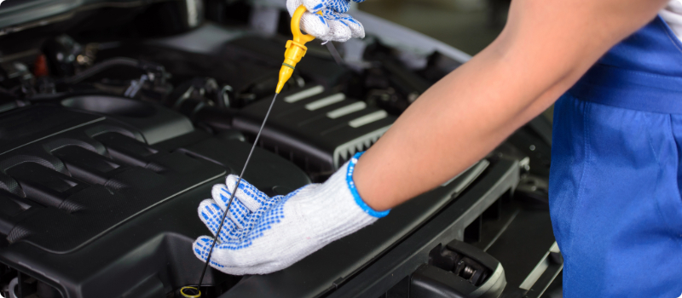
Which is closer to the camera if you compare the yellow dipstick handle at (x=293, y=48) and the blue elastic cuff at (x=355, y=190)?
blue elastic cuff
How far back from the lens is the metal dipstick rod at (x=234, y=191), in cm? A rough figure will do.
90
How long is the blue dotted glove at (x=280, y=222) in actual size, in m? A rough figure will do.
0.21
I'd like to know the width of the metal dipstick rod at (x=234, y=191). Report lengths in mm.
4
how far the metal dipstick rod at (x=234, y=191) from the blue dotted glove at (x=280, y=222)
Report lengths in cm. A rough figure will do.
9
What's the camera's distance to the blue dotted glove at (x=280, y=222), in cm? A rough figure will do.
84
